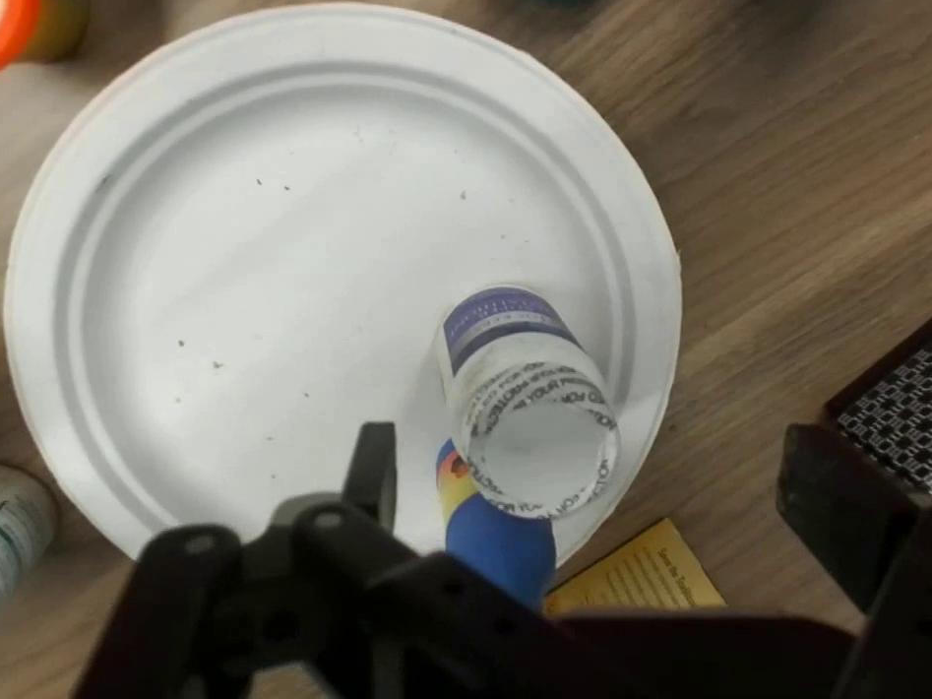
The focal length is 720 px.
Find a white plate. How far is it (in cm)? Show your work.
Location: (340, 165)
Edge pixels: (8, 278), (679, 283)
Apparent size = √((679 - 8)² + (283 - 278)²) = 671 px
True size ≈ 21.0 cm
Distance = focal length × true size / apparent size = 720 × 21.0 / 671 = 22.5 cm
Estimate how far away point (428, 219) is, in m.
0.243
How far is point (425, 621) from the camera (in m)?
0.086
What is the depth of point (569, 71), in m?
0.232
